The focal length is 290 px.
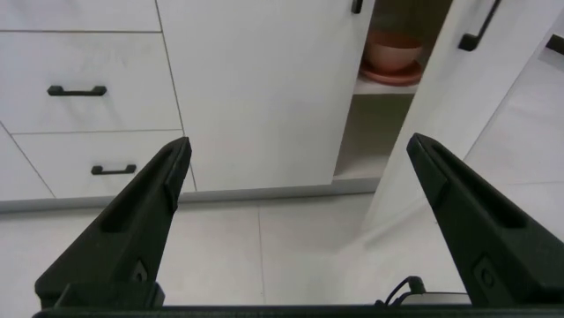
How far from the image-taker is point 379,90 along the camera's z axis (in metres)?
0.673

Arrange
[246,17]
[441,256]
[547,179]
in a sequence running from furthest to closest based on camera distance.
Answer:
1. [547,179]
2. [441,256]
3. [246,17]

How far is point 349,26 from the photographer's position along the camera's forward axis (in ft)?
1.774

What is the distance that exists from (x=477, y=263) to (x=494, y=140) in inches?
55.60

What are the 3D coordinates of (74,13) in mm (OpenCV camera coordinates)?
(-350, -253, 481)

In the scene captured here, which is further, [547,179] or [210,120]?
[547,179]

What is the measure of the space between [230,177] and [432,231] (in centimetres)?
61.5

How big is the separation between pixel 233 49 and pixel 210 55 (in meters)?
0.047

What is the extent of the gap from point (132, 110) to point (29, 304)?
1.666 feet

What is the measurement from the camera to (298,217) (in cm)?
86.5

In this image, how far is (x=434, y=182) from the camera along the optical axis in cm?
10.9

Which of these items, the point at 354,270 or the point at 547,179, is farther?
the point at 547,179

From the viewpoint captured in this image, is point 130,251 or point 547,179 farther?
point 547,179

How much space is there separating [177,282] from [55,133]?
437 millimetres

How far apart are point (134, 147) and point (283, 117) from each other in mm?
352

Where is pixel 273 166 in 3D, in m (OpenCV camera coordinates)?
(-0.023, 0.005, 0.748)

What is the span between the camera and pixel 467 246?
91mm

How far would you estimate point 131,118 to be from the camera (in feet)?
2.027

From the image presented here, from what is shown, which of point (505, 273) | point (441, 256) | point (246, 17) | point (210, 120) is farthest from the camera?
point (441, 256)

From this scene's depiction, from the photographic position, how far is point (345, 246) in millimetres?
808

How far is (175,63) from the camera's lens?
0.549m

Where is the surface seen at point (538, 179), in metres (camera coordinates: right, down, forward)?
(0.949, 0.056, 1.073)

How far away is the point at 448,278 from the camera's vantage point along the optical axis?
0.763 m
